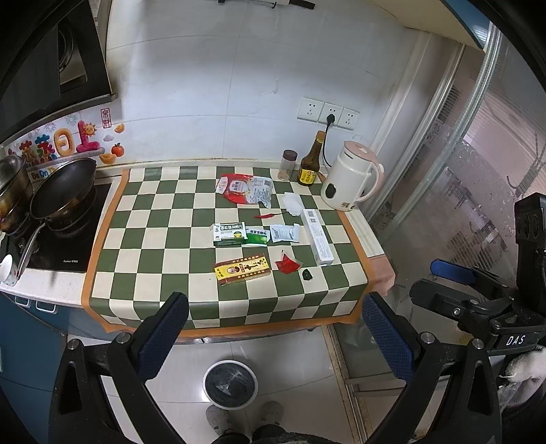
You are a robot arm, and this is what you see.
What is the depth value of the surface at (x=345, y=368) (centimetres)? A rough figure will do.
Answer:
109 centimetres
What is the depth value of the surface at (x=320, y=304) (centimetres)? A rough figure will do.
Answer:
62 centimetres
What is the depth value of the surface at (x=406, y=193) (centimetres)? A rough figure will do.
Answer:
72 centimetres
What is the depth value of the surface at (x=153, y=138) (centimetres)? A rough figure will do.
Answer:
65 centimetres
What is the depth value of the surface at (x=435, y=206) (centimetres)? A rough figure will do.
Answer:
60 centimetres
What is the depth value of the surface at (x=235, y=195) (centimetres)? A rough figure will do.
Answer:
74 centimetres
